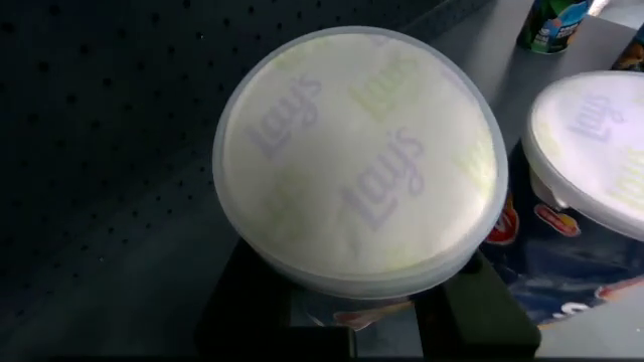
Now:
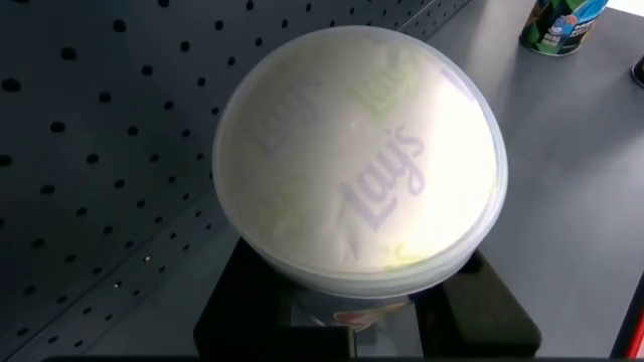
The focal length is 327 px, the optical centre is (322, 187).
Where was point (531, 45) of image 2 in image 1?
[526, 45]
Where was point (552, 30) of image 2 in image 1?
[542, 32]
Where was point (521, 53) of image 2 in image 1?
[518, 52]
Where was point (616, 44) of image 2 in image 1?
[601, 48]
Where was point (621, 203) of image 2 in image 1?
hidden
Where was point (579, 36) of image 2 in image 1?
[565, 38]
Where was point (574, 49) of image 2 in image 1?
[562, 49]
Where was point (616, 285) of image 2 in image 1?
hidden
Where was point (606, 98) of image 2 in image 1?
hidden
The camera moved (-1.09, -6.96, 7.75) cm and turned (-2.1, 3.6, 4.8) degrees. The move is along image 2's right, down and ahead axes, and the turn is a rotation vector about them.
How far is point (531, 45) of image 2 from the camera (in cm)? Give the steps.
In image 1: (526, 45)
Lens distortion: small
Without the rotation = (526, 45) rotated by (2.1, -3.6, -4.8) degrees = (489, 20)
Parallax in x = 489 − 531 = -42 px
Pixels from centre = 489 − 322 = 167 px
Depth = (focal length × move right − pixels from centre × move ahead) ÷ parallax = (327 × (-1.09) − 167 × 7.75) ÷ (-42) = (-356.43 − 1294.25) ÷ (-42) = -1650.68 ÷ (-42) = 39.3 cm
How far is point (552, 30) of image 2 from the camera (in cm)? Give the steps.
In image 1: (542, 32)
Lens distortion: small
Without the rotation = (542, 32) rotated by (2.1, -3.6, -4.8) degrees = (503, 6)
Parallax in x = 503 − 552 = -49 px
Pixels from centre = 503 − 322 = 181 px
Depth = (focal length × move right − pixels from centre × move ahead) ÷ parallax = (327 × (-1.09) − 181 × 7.75) ÷ (-49) = (-356.43 − 1402.75) ÷ (-49) = -1759.18 ÷ (-49) = 35.9 cm
